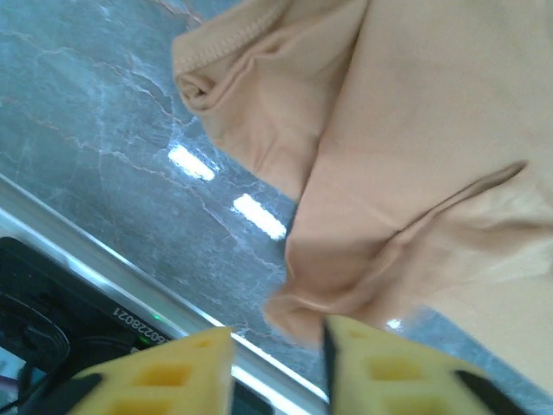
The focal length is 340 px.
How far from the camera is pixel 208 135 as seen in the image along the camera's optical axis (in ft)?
0.519

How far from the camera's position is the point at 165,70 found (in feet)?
0.490

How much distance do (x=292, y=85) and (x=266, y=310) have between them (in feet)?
0.395

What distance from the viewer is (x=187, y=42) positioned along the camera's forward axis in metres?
0.144

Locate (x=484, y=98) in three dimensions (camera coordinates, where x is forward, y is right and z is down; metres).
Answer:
(0.144, 0.088, -0.046)

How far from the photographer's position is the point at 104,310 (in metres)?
0.192

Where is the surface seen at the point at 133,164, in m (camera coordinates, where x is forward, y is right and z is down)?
(0.166, -0.070, -0.021)

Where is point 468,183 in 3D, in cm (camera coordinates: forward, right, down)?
(15.8, 8.9, -1.1)

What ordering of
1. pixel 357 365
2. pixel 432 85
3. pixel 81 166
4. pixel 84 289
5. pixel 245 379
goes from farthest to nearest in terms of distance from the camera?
pixel 245 379 → pixel 84 289 → pixel 81 166 → pixel 432 85 → pixel 357 365

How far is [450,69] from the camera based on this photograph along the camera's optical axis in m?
0.141

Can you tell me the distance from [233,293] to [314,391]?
0.287 ft

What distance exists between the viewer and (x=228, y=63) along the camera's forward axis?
147 mm

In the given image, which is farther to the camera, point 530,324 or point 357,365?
point 530,324

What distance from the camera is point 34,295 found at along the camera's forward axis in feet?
0.612

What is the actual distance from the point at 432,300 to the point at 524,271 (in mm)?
46

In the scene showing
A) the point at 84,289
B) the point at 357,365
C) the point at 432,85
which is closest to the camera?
the point at 357,365

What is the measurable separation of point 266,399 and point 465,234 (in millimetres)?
158

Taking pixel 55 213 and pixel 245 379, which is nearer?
pixel 55 213

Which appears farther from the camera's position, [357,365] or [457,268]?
[457,268]

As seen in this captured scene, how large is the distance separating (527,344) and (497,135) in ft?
0.397

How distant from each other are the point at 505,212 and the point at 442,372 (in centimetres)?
12.8

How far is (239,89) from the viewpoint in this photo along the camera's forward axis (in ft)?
0.493

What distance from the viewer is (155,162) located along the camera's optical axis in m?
0.165
